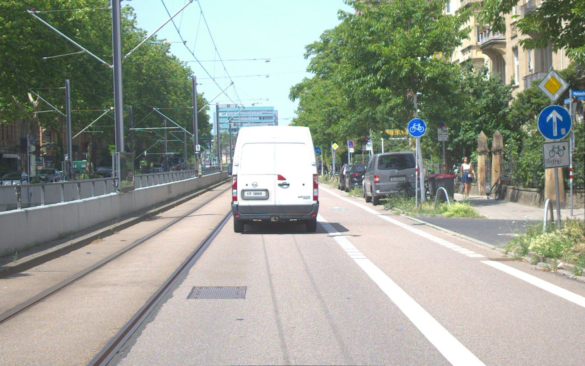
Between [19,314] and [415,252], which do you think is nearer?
[19,314]

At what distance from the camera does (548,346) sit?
29.7 feet

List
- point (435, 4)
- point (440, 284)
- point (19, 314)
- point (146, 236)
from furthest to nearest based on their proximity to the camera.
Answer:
point (435, 4), point (146, 236), point (440, 284), point (19, 314)

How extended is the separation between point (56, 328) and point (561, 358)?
466 cm

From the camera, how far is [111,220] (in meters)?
27.1

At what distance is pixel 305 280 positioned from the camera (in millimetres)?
14130

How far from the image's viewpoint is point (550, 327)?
10.1m

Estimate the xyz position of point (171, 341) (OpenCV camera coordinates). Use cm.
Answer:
(-105, 141, 919)

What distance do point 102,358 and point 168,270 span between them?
7.21 meters

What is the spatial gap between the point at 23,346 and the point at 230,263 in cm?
784

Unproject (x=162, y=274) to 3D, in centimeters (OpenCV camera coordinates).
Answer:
(-185, 136, 1506)

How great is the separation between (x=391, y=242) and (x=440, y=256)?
3505 millimetres

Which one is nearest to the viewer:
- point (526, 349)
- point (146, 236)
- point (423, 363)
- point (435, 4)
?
point (423, 363)

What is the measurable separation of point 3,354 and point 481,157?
3609 cm

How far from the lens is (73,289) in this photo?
13.3m

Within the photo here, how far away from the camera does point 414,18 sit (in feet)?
114

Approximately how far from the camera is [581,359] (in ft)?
27.8

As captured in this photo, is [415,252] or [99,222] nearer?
[415,252]

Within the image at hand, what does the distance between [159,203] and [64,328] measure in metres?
28.2

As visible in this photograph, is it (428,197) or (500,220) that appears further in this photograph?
(428,197)

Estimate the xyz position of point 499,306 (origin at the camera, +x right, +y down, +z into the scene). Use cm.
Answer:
(229, 139, 1145)

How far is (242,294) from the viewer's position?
1267cm

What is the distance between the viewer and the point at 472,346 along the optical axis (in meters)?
8.96
